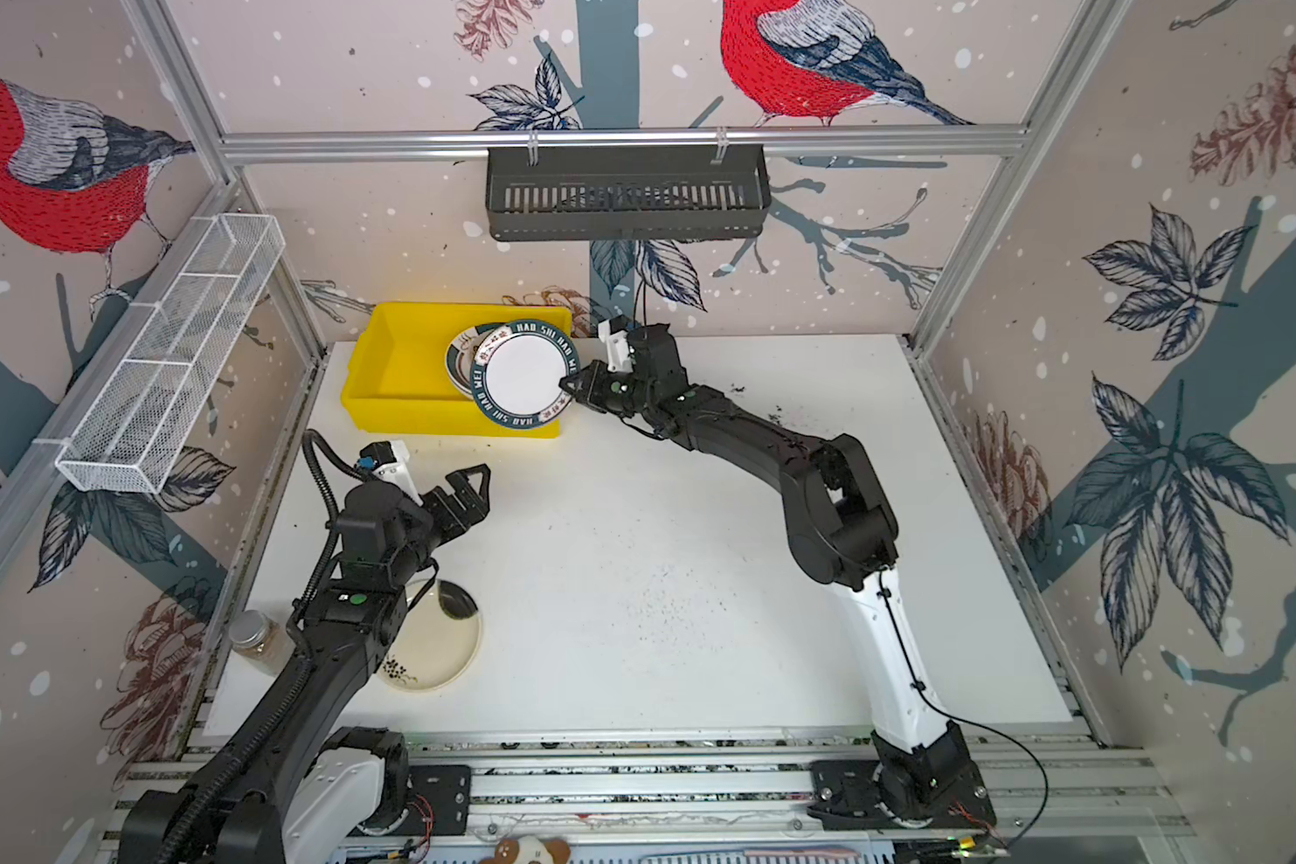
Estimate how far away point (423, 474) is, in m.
0.760
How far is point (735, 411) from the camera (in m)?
0.760
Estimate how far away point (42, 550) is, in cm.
66.7
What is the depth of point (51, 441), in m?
0.644
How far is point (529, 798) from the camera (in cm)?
75.8
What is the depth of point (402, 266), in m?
1.159
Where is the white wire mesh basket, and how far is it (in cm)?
(130, 435), 71.7 cm
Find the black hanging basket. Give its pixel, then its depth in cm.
(534, 192), 97.2 cm
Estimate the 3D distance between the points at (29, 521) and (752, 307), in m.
1.114
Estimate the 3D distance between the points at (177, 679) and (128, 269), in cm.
55.2
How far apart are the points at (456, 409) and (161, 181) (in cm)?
52.0
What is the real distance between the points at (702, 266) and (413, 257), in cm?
52.9
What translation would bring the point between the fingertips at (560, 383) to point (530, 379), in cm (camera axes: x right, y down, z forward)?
-4.9, -0.6, 2.3
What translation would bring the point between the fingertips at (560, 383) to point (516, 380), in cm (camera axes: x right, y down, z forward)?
-7.2, -0.5, 2.4
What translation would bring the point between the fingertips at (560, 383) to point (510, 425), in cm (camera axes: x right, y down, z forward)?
-7.8, 6.6, -0.8
